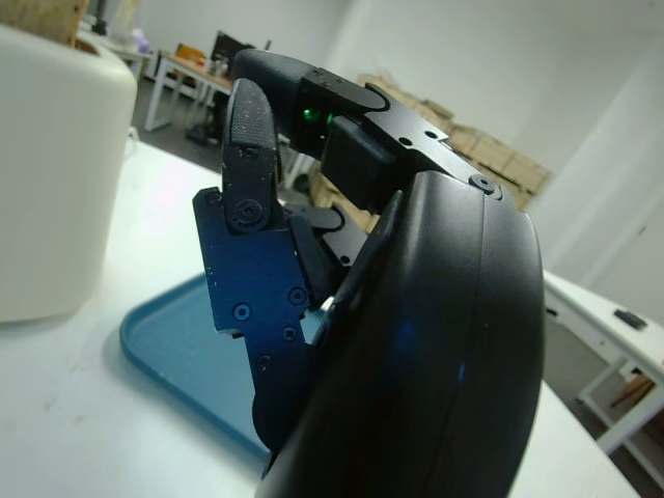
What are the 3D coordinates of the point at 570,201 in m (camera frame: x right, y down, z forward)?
(2.521, -0.423, 3.124)

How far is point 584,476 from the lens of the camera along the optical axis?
1.033 feet

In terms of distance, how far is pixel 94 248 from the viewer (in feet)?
0.67

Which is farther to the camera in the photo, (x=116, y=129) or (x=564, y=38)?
(x=564, y=38)

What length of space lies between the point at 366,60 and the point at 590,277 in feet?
10.70

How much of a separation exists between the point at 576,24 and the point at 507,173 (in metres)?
1.56

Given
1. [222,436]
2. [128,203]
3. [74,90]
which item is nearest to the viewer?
[74,90]

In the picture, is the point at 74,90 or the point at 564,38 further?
the point at 564,38

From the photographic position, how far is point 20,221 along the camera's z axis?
16.0 centimetres

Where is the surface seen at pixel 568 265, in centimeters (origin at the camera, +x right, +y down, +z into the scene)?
(260.9, 22.6, 326.2)

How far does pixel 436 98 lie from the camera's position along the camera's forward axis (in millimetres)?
3293

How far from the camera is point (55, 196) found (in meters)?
0.17

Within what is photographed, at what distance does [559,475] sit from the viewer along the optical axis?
0.992 ft

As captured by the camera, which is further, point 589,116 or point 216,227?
point 589,116

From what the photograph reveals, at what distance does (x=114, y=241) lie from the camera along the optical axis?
0.30 metres

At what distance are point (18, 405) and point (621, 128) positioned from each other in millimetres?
4134

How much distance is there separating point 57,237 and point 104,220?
0.03 m

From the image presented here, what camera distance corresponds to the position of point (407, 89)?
10.812 feet

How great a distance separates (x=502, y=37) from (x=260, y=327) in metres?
4.03

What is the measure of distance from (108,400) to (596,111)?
4.08 meters

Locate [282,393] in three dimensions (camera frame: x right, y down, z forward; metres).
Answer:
(-0.009, 0.035, 0.073)

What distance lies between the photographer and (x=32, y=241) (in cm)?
16.9

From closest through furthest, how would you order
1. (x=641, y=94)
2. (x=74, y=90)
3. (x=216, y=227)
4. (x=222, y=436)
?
(x=216, y=227) < (x=74, y=90) < (x=222, y=436) < (x=641, y=94)
